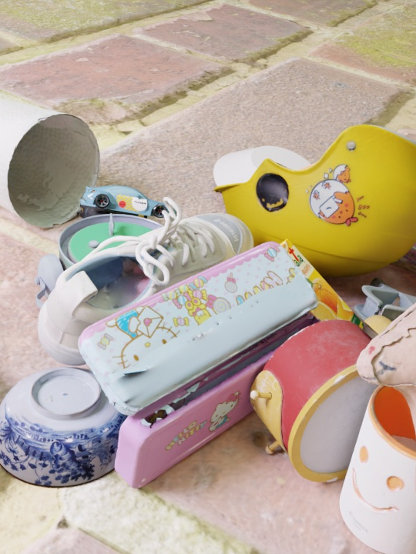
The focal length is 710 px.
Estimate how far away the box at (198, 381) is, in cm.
56.5
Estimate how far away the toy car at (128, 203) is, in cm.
77.0
